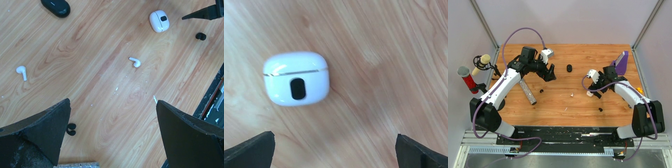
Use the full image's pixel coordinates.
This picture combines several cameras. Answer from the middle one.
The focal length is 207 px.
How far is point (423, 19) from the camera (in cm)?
19.2
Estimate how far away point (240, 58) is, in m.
0.175
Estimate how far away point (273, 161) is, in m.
0.212
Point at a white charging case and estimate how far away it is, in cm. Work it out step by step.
Location: (296, 78)
Endpoints: (264, 82), (328, 75)
Apparent size = sqrt((328 - 264)^2 + (82 - 75)^2) = 64 px
Physical size: about 5.2 cm
Depth = focal length * physical size / apparent size = 207 * 5.2 / 64 = 16.8 cm
